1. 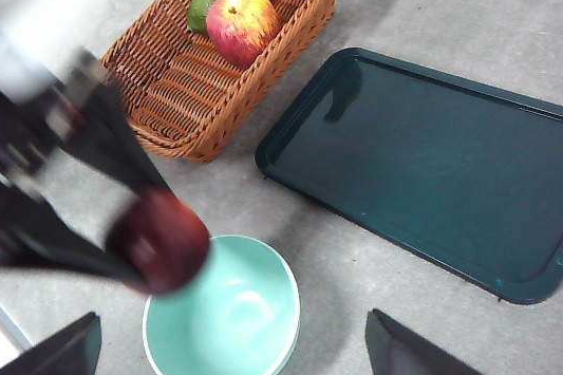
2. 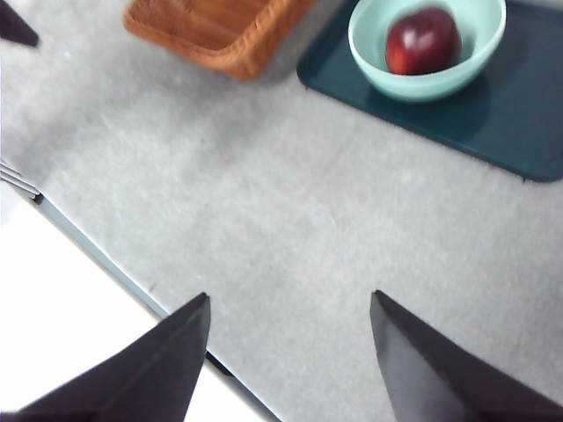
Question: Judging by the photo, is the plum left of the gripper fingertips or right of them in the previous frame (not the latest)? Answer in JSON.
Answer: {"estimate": "left"}

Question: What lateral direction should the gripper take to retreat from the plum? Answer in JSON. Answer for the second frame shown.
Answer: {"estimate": "left"}

